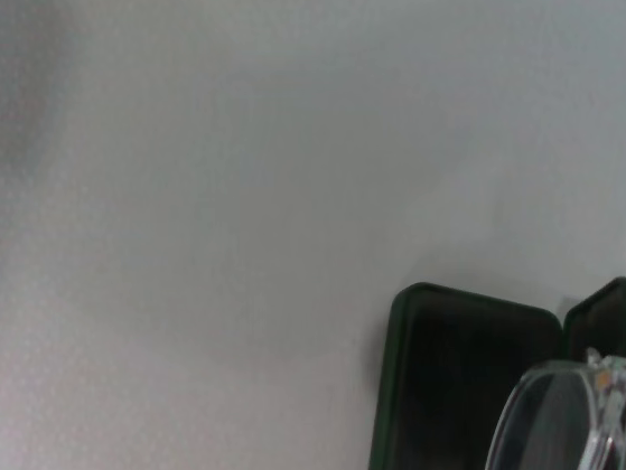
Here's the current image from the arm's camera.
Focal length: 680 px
How far into the scene is the spot at (109,188), counting from the camera? around 24.0 centimetres
Which has more distance from the camera: the spot at (262,132) or the spot at (81,367)? the spot at (262,132)
How much is the distance from the spot at (409,445) to the spot at (109,188)? around 13.9 centimetres
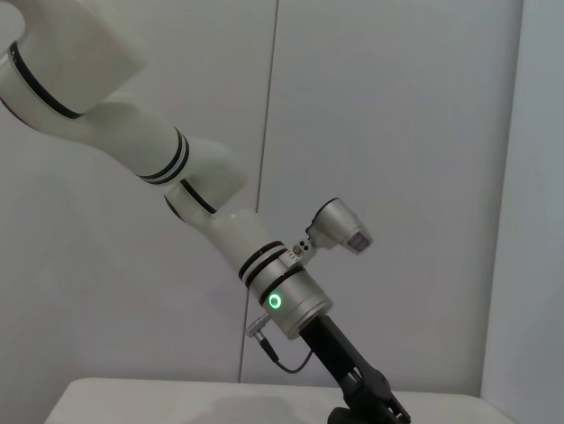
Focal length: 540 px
How far into the scene is the spot at (39,103), counting from the camera? around 38.4 centimetres
How much is the distance from the spot at (358,76) to the spot at (31,170)? around 44.3 centimetres
